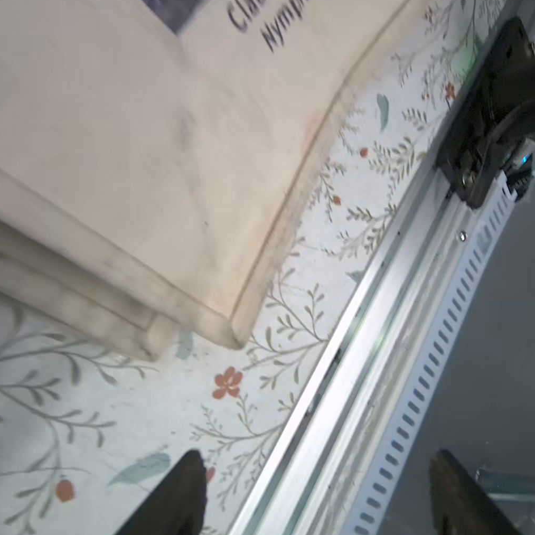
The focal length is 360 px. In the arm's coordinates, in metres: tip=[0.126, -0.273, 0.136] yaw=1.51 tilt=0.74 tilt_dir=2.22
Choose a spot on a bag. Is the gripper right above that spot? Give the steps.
Bag: at (56, 114)
Where the gripper would land: (187, 360)
Error right in the image ≈ -0.057 m
Error up in the image ≈ 0.099 m
Image right, in the arm's axes = (cos(yaw), sin(yaw)) = (cos(1.51), sin(1.51)) = (0.061, 0.998)
Image up, in the arm's axes = (-sin(yaw), cos(yaw)) = (-0.998, 0.061)
Move = error right * image right + error up * image up = -0.057 * (0.061, 0.998) + 0.099 * (-0.998, 0.061) = (-0.102, -0.051) m
Goal = tip + move = (0.126, -0.273) + (-0.102, -0.051) = (0.024, -0.324) m
Distance to move = sqrt((-0.102)^2 + (-0.051)^2) = 0.114 m
Lined up (within 0.02 m)? 0.114 >= 0.02, so no
